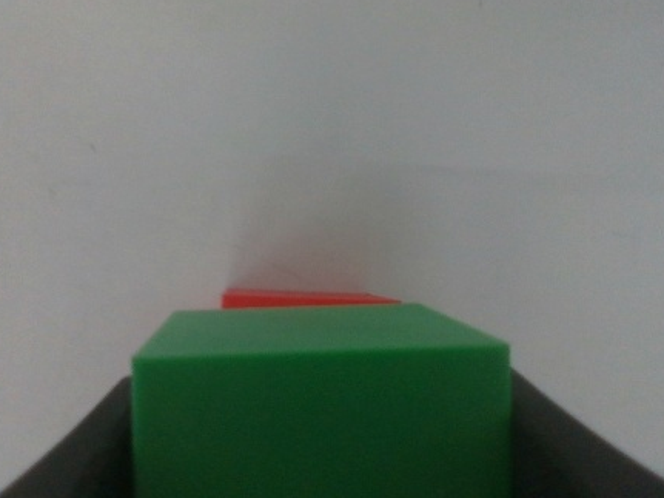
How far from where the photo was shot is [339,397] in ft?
0.324

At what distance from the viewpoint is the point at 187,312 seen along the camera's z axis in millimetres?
183

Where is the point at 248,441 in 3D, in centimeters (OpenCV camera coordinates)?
(-1.2, 2.7, 9.6)

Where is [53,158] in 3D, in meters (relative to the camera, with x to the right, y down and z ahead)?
(-0.087, -0.028, 0.214)

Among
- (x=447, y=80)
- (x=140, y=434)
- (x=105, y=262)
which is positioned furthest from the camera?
(x=447, y=80)

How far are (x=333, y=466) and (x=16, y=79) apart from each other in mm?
173

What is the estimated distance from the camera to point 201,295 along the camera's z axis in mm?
219

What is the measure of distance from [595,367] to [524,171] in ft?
0.229

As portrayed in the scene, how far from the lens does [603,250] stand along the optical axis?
24.2 centimetres

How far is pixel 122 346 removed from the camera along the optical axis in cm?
21.5

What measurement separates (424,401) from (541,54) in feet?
0.575

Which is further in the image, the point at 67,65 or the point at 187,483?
the point at 67,65

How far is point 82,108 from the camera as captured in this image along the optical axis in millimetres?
216

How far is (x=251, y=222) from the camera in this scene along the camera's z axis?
223 mm

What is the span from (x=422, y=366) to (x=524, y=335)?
0.472 ft

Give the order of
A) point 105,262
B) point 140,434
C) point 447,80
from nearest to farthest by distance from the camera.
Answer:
1. point 140,434
2. point 105,262
3. point 447,80

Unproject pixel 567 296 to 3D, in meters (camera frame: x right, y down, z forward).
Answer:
(0.079, 0.016, 0.239)

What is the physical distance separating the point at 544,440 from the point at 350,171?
14.8 cm

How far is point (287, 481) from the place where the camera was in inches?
3.82

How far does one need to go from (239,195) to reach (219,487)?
137mm

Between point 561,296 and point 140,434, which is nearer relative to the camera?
point 140,434

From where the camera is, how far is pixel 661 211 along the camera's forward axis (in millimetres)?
246
